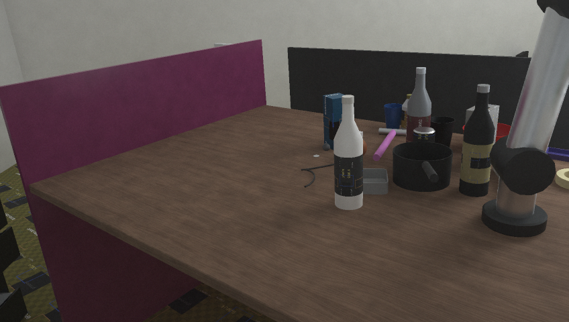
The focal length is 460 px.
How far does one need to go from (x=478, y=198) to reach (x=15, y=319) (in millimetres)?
1963

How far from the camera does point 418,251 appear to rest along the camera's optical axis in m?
1.020

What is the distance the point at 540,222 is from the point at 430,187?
311 mm

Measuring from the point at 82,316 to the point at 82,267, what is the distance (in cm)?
20.7

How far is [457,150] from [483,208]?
508mm

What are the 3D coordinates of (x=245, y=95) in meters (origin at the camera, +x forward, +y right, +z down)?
(2.246, -0.190, -0.322)

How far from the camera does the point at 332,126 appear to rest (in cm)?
163.5

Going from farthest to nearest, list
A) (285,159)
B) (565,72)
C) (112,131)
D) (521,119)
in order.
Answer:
(112,131) > (285,159) > (521,119) > (565,72)

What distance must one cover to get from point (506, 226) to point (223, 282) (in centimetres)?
65.3

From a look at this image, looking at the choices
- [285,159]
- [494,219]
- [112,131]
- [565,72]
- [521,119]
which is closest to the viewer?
[565,72]

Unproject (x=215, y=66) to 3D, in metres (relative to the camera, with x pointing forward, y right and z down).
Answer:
(2.058, -0.313, -0.427)

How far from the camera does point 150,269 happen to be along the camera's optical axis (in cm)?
198.9

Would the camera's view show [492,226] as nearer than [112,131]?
Yes

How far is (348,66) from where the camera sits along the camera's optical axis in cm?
224.7

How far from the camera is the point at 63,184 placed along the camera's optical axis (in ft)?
4.962

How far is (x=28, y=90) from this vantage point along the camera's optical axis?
1.471 m

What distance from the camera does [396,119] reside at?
72.05 inches

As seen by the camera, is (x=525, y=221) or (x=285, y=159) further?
(x=285, y=159)

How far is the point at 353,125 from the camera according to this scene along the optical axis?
1.161 meters

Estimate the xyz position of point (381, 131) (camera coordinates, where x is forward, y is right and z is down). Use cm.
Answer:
(178.5, 37.9, -11.7)

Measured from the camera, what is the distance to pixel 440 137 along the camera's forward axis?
1571mm

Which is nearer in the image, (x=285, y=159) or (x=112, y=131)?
(x=285, y=159)

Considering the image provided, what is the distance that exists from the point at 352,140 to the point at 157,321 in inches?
53.10
